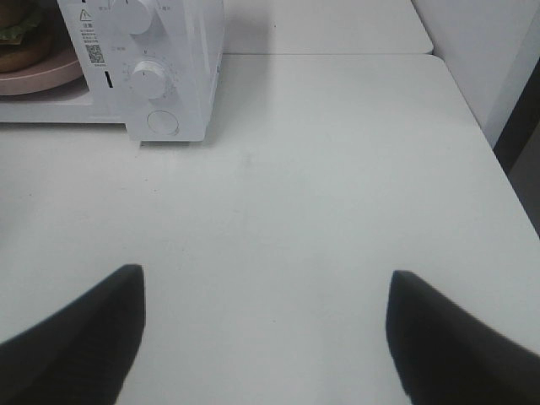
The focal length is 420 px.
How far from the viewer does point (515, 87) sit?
0.511 m

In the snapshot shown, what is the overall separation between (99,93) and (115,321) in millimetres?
453

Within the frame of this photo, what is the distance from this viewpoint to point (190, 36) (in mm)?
427

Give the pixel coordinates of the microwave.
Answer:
[169, 76]

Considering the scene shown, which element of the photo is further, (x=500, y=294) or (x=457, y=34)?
(x=457, y=34)

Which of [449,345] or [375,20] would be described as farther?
[375,20]

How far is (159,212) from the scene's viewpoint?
461 millimetres

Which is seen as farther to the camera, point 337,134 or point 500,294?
point 337,134

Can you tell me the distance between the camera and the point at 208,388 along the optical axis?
1.103ft

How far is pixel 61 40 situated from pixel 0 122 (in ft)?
0.442

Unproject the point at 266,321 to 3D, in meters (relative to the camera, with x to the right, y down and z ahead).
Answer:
(-0.003, 0.119, 0.372)

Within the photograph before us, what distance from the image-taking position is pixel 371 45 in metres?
0.701

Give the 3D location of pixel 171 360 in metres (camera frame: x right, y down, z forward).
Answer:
(-0.081, 0.144, 0.351)

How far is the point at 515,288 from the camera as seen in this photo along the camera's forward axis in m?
0.392

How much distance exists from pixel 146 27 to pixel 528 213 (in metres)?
0.481

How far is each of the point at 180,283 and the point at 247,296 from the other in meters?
0.065

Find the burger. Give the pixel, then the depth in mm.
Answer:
[18, 37], 519 mm

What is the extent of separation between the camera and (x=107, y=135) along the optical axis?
1.799ft

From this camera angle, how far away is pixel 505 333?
1.190 feet
